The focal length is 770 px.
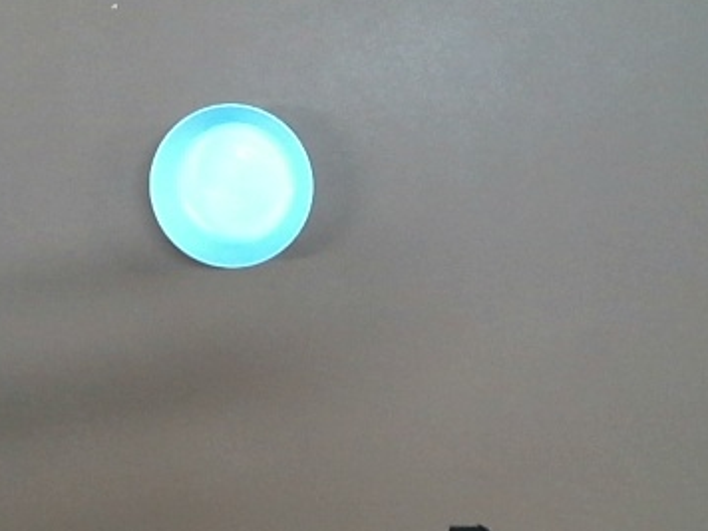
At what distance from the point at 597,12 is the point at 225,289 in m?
0.35

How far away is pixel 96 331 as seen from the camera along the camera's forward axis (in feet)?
2.01

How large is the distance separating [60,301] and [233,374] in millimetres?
154

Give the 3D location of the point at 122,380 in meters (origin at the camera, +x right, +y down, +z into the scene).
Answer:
(-0.192, 0.096, 0.621)

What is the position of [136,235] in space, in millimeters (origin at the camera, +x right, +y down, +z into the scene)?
(-175, -24, 602)

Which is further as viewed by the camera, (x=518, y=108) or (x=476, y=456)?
(x=476, y=456)

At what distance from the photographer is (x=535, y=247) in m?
0.63

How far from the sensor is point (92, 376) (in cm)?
61.8

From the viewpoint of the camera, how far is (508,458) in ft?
2.15

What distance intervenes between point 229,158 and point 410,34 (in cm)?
16.7

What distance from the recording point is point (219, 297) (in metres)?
0.62

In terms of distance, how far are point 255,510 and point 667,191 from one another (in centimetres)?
42.1

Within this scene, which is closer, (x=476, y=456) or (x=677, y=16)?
(x=677, y=16)

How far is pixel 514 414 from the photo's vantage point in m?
0.65

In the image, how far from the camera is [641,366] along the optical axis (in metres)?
0.65

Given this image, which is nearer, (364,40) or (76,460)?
(364,40)

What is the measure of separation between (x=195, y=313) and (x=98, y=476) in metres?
0.17

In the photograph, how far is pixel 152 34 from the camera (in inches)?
22.72

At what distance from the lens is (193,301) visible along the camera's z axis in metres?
0.61

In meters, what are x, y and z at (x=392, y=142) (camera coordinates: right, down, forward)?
(0.029, -0.096, 0.605)

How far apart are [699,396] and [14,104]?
1.960 feet
